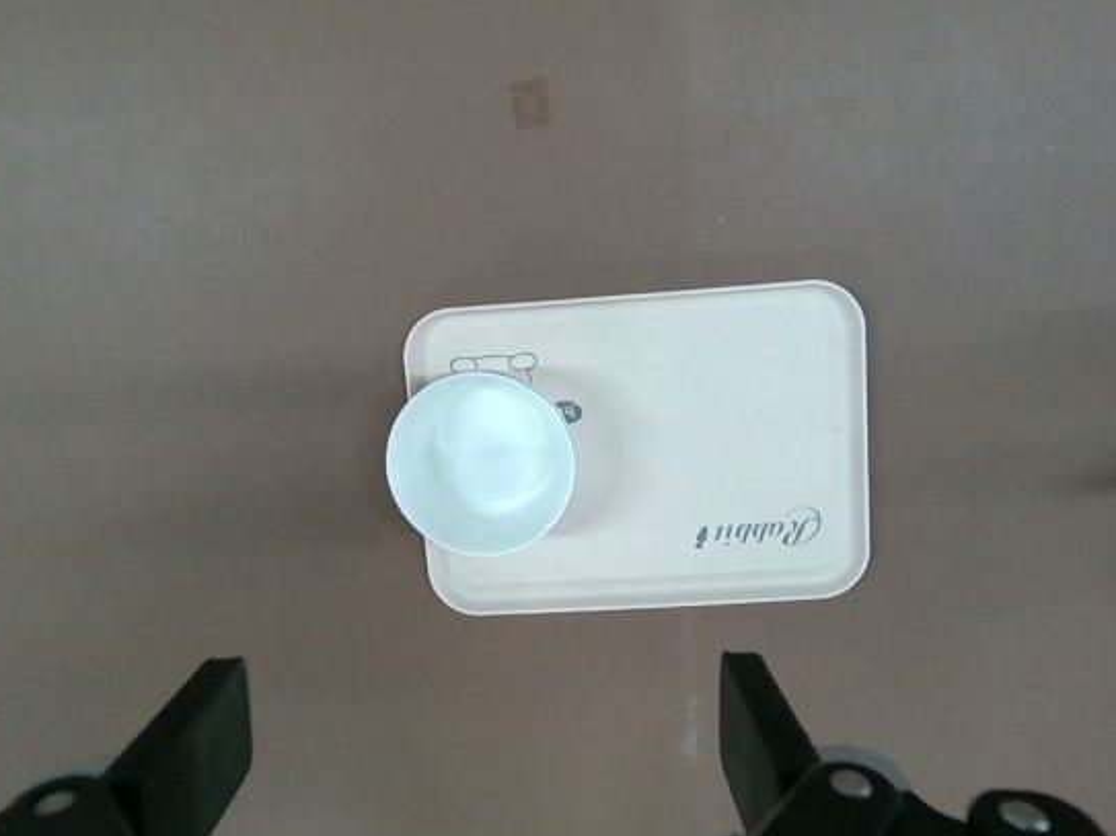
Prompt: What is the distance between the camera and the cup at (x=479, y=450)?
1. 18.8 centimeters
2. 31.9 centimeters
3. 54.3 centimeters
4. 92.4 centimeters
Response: 3

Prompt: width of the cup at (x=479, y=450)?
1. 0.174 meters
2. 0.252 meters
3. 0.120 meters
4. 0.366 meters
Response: 3

